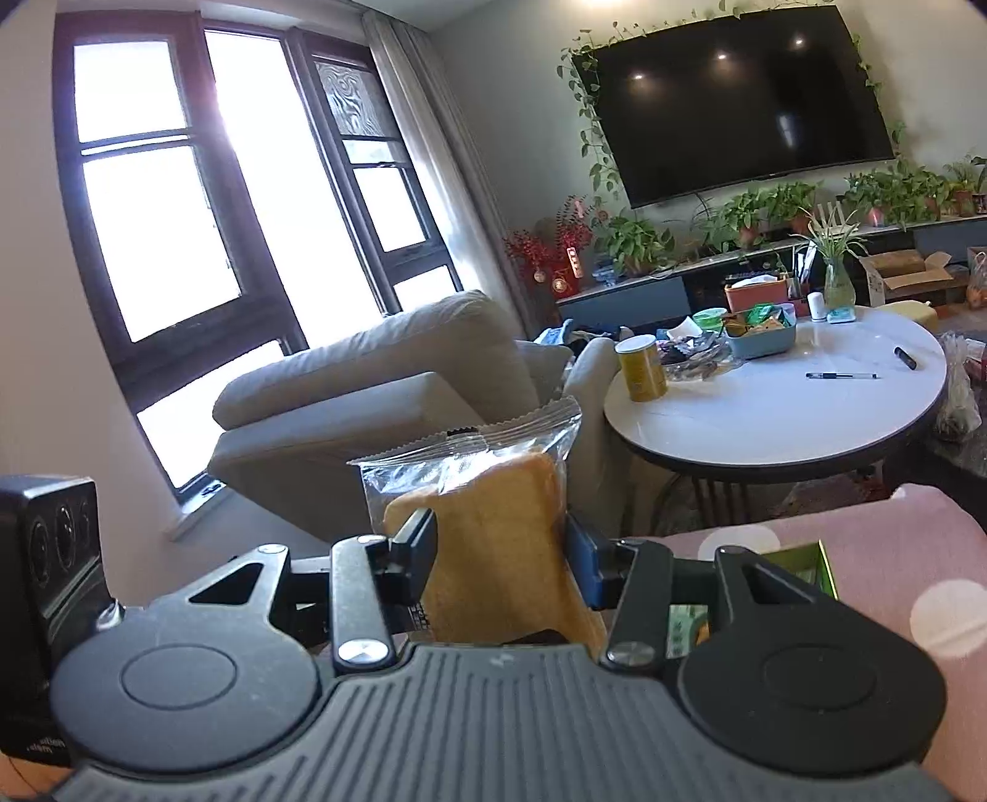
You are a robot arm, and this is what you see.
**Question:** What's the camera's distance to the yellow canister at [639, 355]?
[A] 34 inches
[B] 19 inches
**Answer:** A

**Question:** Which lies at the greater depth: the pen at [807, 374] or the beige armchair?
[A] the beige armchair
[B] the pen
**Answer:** B

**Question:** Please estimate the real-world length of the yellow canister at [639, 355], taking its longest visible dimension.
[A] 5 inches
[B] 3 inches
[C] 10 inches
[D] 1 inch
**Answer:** A

